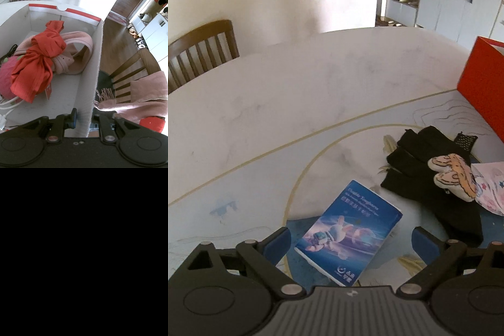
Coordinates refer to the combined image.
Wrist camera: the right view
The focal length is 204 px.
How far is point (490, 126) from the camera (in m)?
0.252
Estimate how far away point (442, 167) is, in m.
0.173
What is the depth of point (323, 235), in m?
0.148
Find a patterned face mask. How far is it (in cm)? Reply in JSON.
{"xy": [500, 190], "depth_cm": 19.6}
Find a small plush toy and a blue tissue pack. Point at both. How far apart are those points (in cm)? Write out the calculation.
Small plush toy: at (453, 175), depth: about 16.6 cm
Blue tissue pack: at (349, 237), depth: about 14.8 cm
Gap across the image: about 10.3 cm
Depth gap = 16.6 - 14.8 = 1.8 cm
Straight-line distance = sqrt(gap across the image^2 + depth gap^2) = sqrt(10.3^2 + 1.8^2) = 10.5 cm
